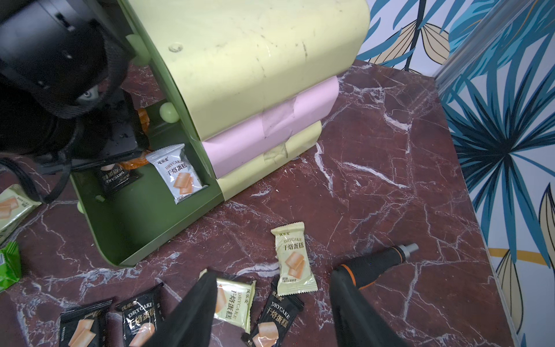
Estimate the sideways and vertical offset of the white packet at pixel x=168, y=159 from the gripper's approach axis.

16.3 cm to the left, then 3.2 cm down

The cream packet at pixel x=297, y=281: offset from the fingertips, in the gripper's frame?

3.3 cm to the right, then 15.8 cm down, then 11.4 cm forward

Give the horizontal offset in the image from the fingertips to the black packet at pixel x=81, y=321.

22.8 cm to the left

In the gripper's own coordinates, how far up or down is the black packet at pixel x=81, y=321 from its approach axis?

16.5 cm down

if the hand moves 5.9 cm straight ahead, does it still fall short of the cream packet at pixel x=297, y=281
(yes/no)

yes

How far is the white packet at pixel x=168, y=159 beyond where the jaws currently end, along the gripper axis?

about 21.3 cm

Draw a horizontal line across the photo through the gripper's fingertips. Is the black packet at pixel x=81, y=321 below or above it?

below

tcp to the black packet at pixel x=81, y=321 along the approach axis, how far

about 6.8 cm

